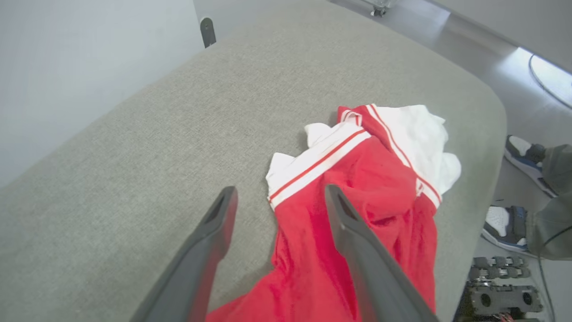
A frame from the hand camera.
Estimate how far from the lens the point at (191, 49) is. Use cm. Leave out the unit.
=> 55.6
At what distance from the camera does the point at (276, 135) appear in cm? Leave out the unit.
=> 27.5
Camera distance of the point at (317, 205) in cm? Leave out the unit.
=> 21.5
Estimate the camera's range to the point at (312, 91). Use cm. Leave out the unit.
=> 32.2
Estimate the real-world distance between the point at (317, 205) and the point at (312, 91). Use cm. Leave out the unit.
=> 17.8
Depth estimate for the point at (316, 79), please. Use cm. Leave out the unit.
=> 33.7
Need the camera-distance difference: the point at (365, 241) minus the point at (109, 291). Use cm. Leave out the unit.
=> -11.5
